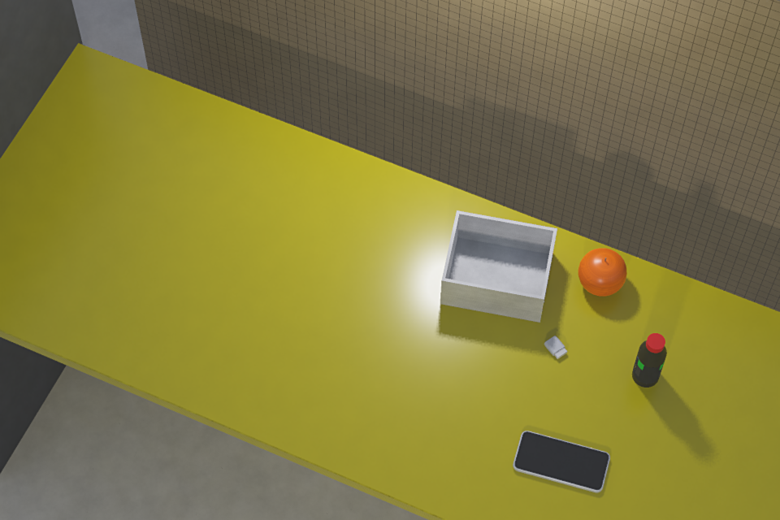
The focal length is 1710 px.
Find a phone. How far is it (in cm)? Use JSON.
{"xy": [561, 461], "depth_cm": 279.7}
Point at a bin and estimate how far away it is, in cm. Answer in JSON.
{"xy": [497, 266], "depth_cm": 298.5}
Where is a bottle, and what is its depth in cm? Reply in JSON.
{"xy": [649, 361], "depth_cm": 279.4}
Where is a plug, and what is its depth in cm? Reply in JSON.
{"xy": [556, 347], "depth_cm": 289.7}
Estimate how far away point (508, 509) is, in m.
2.76
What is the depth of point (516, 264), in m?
2.99
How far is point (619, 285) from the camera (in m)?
2.92
